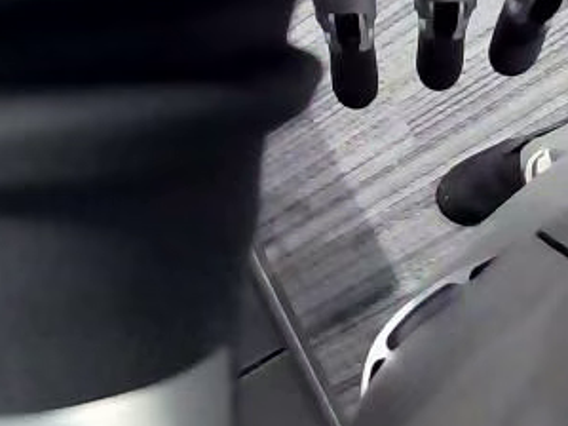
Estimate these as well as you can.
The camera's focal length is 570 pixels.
If you measured from the camera, would the point at (534, 130) or the point at (185, 160) be closer? point at (185, 160)
If you measured from the camera, would the point at (532, 276) or the point at (56, 309) be closer? point at (56, 309)
If you measured from the camera, would the point at (517, 0) or the point at (456, 189) be closer? point at (517, 0)
Please report the distance between the lens and the point at (432, 272). I need it in cm. 61.0
